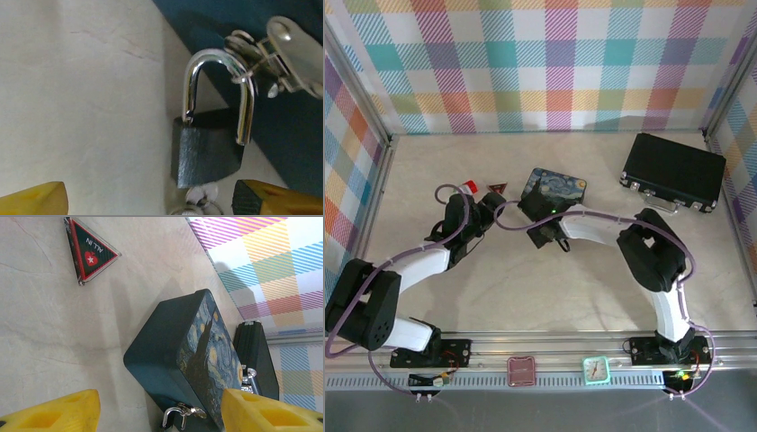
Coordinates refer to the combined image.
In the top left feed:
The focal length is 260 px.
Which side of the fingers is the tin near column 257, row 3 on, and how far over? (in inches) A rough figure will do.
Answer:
Right 1 in.
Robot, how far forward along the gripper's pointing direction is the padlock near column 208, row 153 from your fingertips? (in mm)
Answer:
14 mm.
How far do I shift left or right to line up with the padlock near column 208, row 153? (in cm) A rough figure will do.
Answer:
Right 2 cm.
